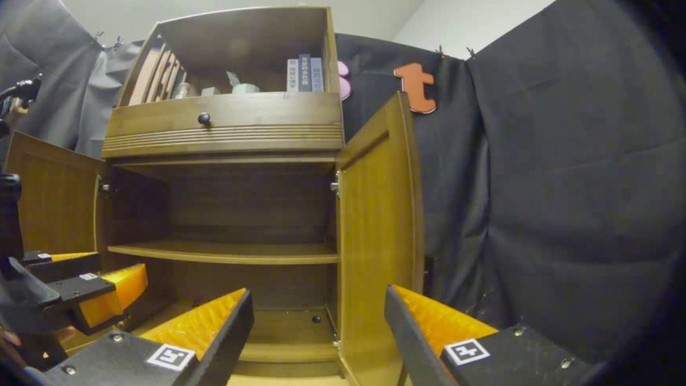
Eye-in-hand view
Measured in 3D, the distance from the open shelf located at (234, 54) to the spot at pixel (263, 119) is 0.552m.
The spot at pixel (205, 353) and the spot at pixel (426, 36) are 2.171m apart.
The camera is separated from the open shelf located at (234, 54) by 0.737m.
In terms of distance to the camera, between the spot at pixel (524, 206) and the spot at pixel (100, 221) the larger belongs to the spot at pixel (524, 206).
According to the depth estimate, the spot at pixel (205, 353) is 0.072m from the camera.
